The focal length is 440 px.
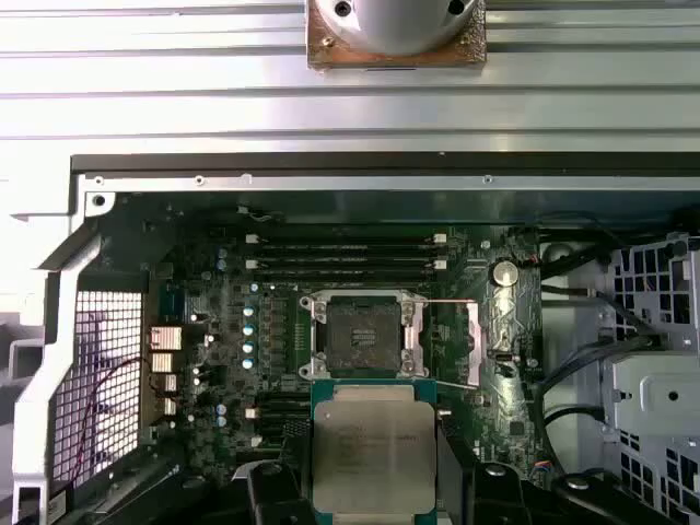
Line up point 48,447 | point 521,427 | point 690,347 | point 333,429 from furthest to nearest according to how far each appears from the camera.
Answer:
point 521,427 → point 690,347 → point 48,447 → point 333,429

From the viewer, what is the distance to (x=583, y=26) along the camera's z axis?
379 millimetres

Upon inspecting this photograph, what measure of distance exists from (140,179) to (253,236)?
0.439ft

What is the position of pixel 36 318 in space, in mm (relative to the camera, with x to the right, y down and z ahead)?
(-160, 27, 221)

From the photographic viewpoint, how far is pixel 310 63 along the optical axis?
0.377m

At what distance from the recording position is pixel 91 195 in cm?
21.0

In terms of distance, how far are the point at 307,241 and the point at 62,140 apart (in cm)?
23.5

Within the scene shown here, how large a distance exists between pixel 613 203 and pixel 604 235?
10.0cm

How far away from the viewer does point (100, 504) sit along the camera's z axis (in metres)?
0.248

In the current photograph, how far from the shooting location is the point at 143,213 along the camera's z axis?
0.855 ft

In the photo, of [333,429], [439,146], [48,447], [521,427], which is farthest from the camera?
[439,146]

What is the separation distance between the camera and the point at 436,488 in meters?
0.149

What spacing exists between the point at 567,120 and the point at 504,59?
77 millimetres

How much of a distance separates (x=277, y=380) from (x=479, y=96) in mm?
296

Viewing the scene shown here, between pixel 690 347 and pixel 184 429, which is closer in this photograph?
pixel 690 347

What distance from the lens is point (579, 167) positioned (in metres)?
0.203

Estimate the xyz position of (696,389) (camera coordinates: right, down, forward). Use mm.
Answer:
(212, 75, 261)

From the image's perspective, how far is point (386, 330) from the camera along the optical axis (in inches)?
13.61

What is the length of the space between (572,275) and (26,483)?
0.391 m

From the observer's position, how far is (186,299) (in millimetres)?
352

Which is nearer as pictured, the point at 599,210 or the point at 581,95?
the point at 599,210

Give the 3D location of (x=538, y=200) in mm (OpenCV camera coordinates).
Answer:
(110, -38, 249)

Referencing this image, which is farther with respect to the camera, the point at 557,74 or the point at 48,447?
the point at 557,74
